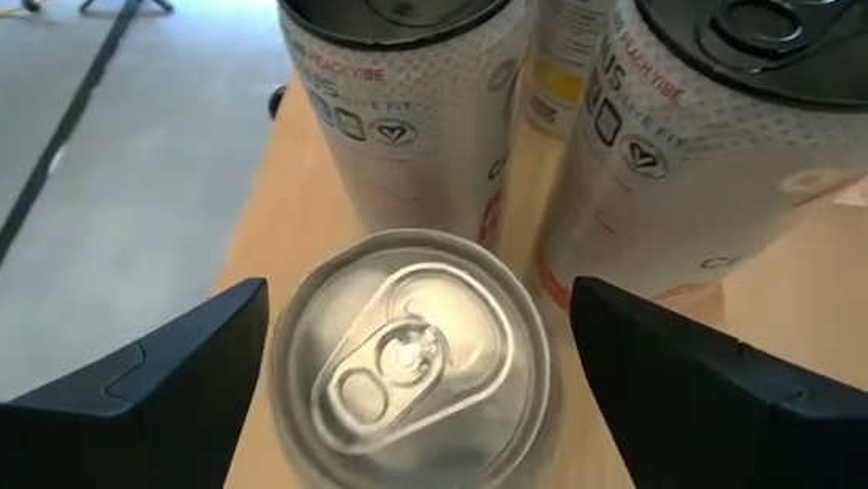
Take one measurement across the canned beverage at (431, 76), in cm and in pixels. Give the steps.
True span ≈ 4.8 cm
Edge pixels: (294, 65), (514, 83)
Span in the image = √((514 - 294)² + (83 - 65)²) = 221 px
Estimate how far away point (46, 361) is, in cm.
124.6
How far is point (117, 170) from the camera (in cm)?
150.3
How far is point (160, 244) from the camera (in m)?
1.355
